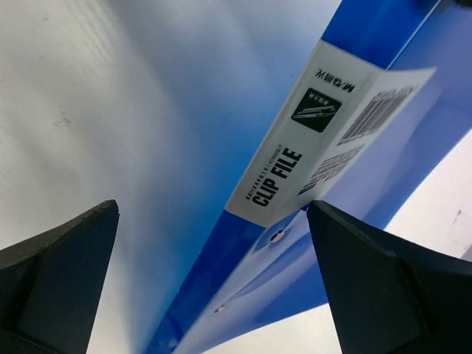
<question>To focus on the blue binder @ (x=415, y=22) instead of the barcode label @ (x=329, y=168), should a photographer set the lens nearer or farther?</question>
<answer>Nearer.</answer>
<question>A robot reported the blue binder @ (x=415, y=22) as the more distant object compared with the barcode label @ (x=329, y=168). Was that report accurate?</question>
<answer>No.</answer>
